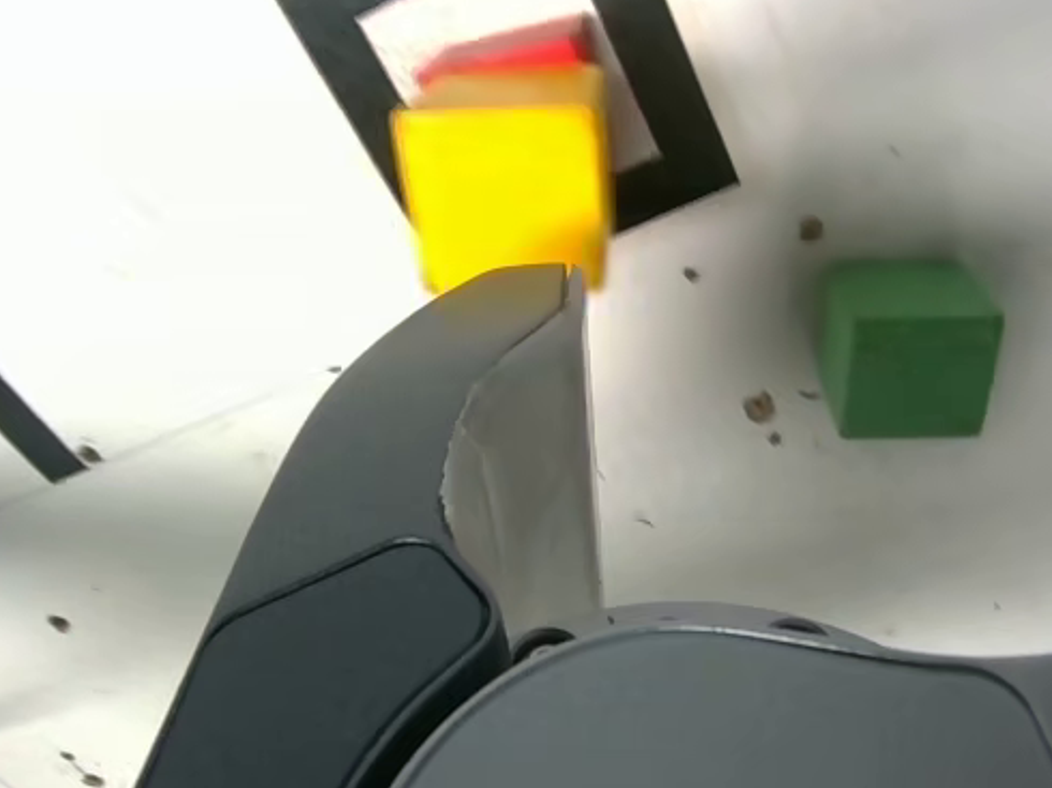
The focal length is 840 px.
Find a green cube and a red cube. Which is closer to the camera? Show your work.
Green cube: at (909, 344), depth ≈ 22.6 cm
Red cube: at (518, 50), depth ≈ 19.9 cm
Depths: 19.9 < 22.6
Answer: red cube
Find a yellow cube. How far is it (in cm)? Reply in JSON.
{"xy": [505, 190], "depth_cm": 16.8}
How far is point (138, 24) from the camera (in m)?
0.237
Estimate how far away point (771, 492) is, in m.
0.304
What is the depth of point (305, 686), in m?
0.064
